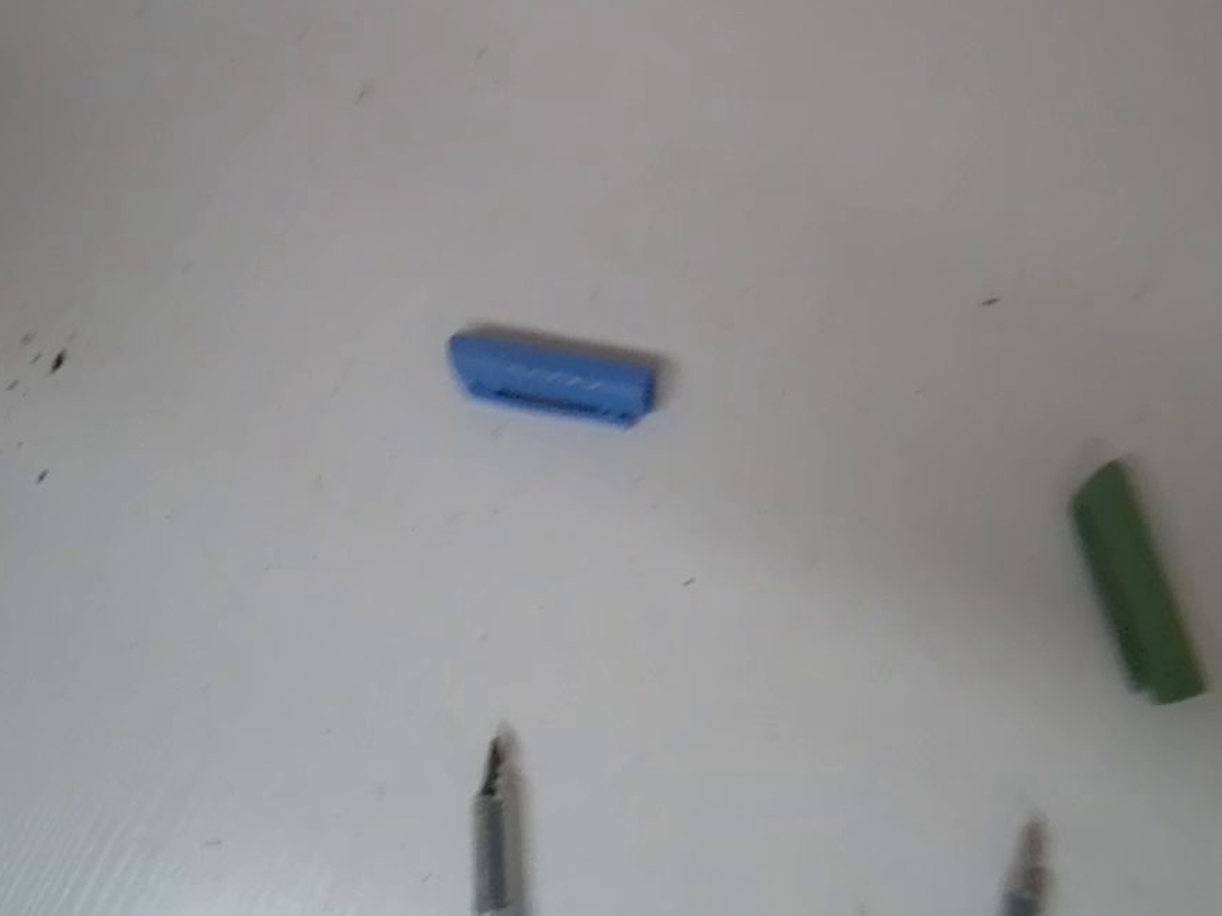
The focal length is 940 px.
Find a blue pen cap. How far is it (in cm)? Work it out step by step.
Position in the image: (521, 374)
Edge pixels: (450, 359), (653, 396)
Size in the image = √((653 − 450)² + (396 − 359)²) = 206 px
True size ≈ 5.8 cm
Depth = focal length × true size ÷ size in the image = 940 × 5.8 ÷ 206 = 26.5 cm
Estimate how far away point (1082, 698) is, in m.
0.243
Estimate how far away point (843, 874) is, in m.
0.243
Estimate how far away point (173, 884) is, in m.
0.259
